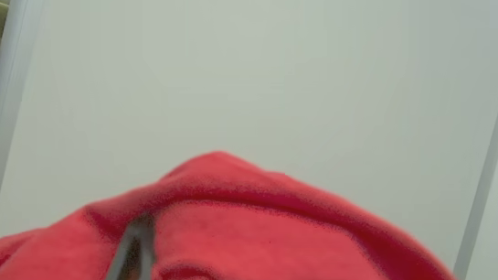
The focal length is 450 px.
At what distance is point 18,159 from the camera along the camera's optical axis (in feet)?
1.649

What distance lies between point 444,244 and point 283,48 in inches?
27.02

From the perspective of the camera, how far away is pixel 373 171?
3.094ft

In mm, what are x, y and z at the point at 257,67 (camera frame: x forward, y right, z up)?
(723, 10, 108)

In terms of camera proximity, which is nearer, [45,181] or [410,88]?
[45,181]

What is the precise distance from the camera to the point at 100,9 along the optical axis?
0.554 m

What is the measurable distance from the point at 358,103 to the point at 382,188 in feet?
0.648

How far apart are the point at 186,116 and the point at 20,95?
0.232 m

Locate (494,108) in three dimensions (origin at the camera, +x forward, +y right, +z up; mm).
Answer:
(1212, 584, 69)

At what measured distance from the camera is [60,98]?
1.742ft

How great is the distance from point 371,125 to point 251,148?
29.4 cm

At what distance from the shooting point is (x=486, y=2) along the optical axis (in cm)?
111.5

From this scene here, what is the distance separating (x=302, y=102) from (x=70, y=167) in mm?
408

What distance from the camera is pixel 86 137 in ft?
1.825

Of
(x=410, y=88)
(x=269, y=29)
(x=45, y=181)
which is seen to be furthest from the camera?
(x=410, y=88)

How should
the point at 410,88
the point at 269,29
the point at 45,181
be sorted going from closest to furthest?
the point at 45,181 < the point at 269,29 < the point at 410,88

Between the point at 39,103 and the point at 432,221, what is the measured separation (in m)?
0.931

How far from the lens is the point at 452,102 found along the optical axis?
108.4cm

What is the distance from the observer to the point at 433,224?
3.638 feet

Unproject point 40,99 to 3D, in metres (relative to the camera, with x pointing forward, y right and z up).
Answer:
(0.515, -0.249, 0.052)

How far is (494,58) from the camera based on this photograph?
1.172m

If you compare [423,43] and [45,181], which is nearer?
[45,181]
